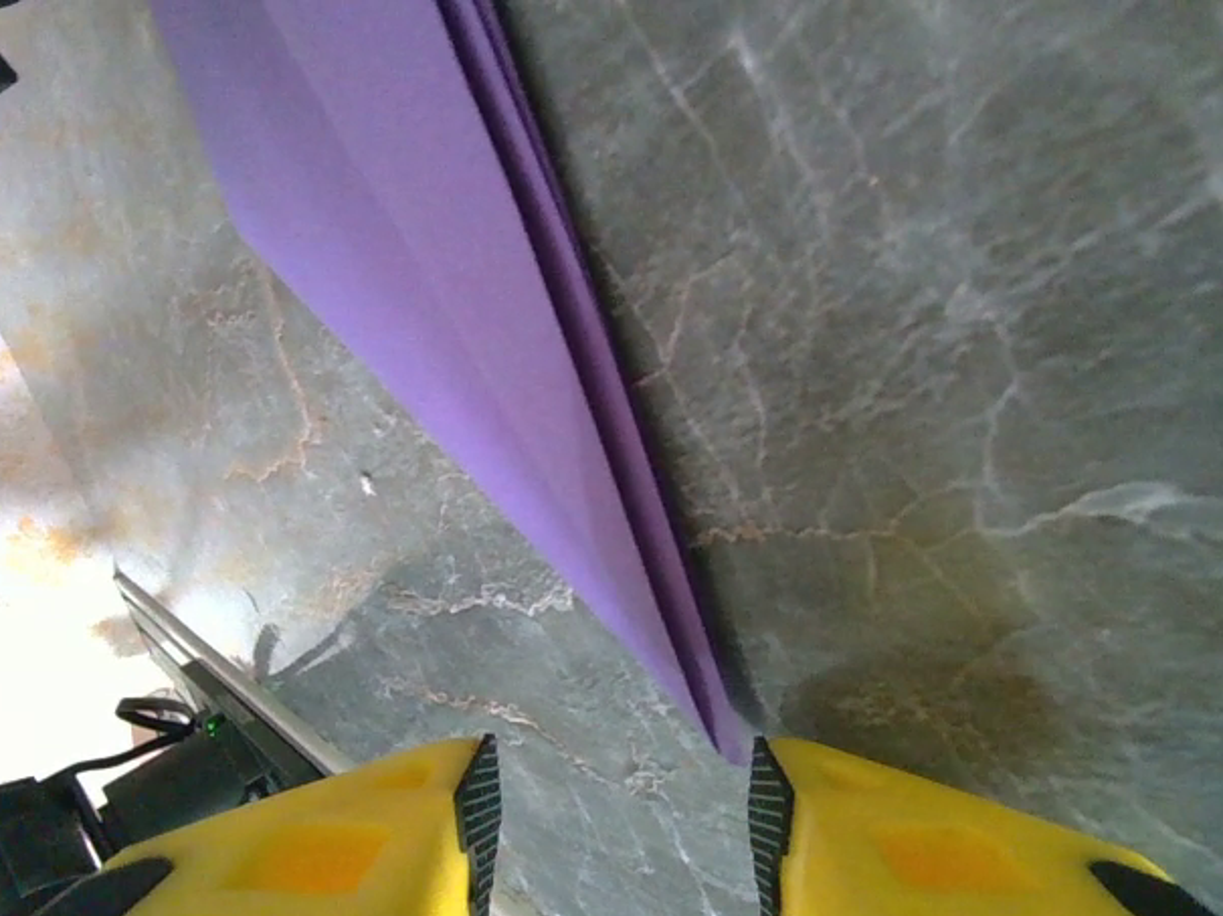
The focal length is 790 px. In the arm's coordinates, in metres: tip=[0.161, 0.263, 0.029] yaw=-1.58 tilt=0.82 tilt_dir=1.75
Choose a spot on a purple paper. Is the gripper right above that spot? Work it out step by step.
Purple paper: at (370, 140)
Spot straight below the gripper: (695, 720)
Gap right in the image ≈ -0.060 m
Gap up in the image ≈ 0.061 m
Image right, in the arm's axes = (cos(yaw), sin(yaw)) = (cos(-1.58), sin(-1.58)) = (-0.009, -1.000)
Image up, in the arm's axes = (-sin(yaw), cos(yaw)) = (1.000, -0.009)
Move = gap right * image right + gap up * image up = -0.060 * (-0.009, -1.000) + 0.061 * (1.000, -0.009) = (0.062, 0.059) m
New position = tip + move = (0.161, 0.263) + (0.062, 0.059) = (0.223, 0.322) m
Distance to move = sqrt(0.062^2 + 0.059^2) = 0.086 m
Lined up (within 0.02 m)? 0.086 >= 0.02, so no
